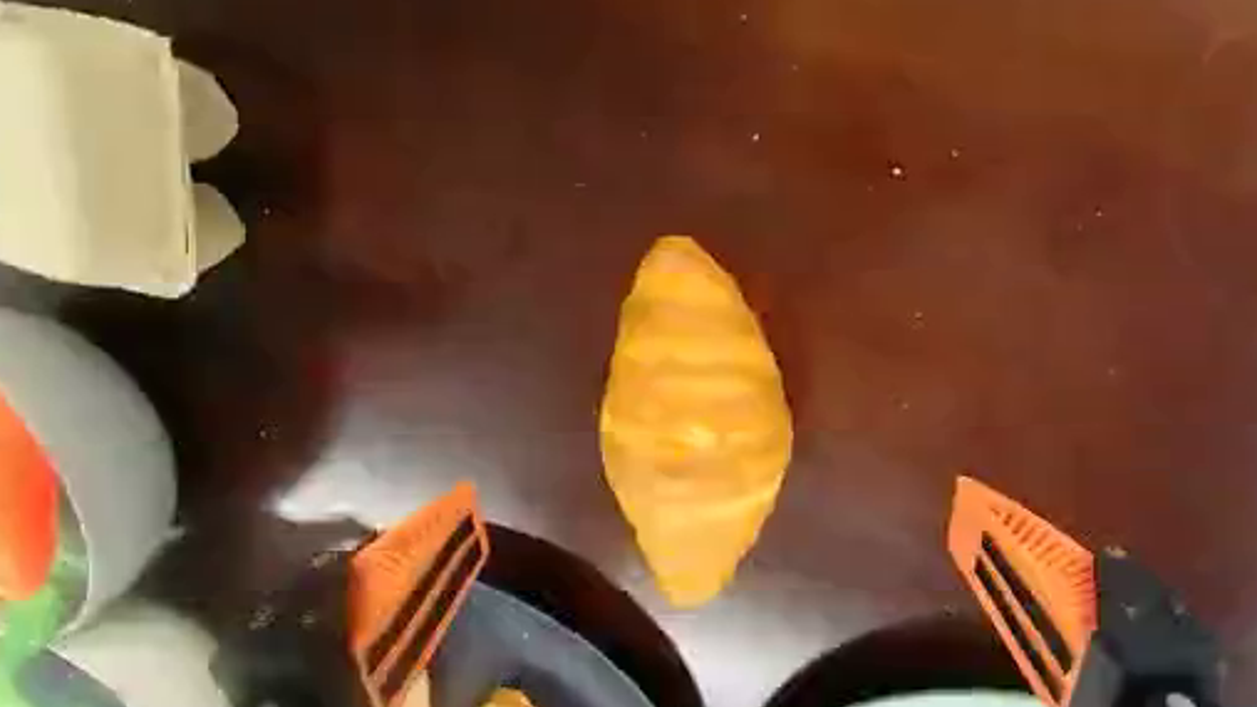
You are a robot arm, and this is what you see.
Left/right direction to push the dark plate at pixel (504, 643) to the croissant: right.
The move from the small cardboard box at pixel (58, 127) to the dark plate at pixel (504, 643) in camera left/right, up/down and forward/back is 4.1 in right, 8.2 in down and 4.3 in forward.
Looking at the image, the dark plate at pixel (504, 643) is positioned relative to the croissant in this vertical direction: down.
Pushing the croissant to the dark plate at pixel (504, 643) moves it, in depth from the camera, farther
